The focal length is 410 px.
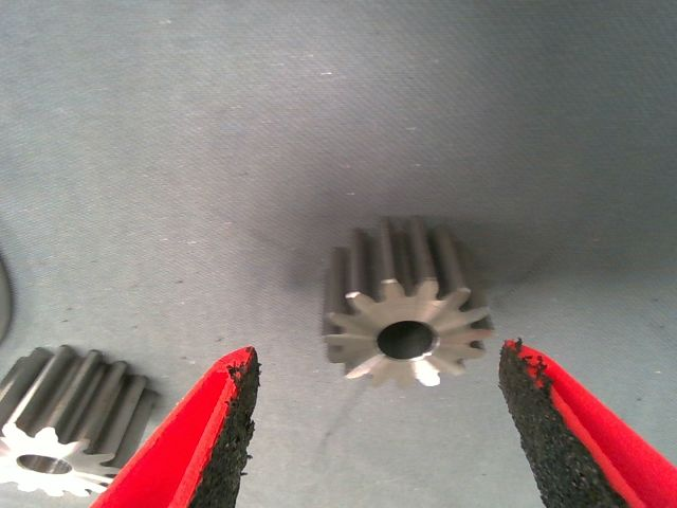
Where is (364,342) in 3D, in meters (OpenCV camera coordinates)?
(0.005, 0.023, 0.100)

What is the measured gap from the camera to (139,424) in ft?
0.472

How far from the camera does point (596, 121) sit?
0.091 m

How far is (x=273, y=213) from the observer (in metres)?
0.105

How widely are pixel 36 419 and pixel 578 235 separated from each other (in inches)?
6.64

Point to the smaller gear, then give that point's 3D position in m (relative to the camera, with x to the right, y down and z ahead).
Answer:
(407,307), at (0.014, 0.013, 0.092)

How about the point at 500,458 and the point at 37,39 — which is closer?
the point at 37,39

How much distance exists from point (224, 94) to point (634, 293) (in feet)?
0.428

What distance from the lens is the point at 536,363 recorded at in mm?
81

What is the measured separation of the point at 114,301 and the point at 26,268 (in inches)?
0.98

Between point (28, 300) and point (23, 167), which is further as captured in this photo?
point (28, 300)

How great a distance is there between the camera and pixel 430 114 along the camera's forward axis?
9.0 cm

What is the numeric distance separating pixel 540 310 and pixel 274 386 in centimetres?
9.8

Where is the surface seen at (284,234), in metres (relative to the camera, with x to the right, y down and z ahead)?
(-0.016, -0.004, 0.110)

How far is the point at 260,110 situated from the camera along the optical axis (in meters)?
0.089

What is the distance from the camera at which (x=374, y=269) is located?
98 mm

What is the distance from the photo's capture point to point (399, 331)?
108 millimetres

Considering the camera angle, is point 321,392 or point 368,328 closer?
point 368,328
